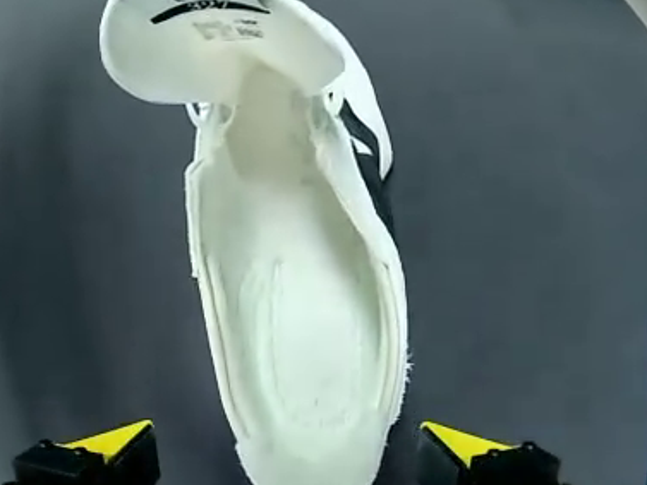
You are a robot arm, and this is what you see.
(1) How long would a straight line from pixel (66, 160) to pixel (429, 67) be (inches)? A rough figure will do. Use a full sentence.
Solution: A straight line from pixel (66, 160) to pixel (429, 67) would be 12 inches long.
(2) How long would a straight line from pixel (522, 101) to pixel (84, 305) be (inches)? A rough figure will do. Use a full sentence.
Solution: A straight line from pixel (522, 101) to pixel (84, 305) would be 14 inches long.
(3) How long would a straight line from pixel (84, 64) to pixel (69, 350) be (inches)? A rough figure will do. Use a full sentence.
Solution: A straight line from pixel (84, 64) to pixel (69, 350) would be 10 inches long.
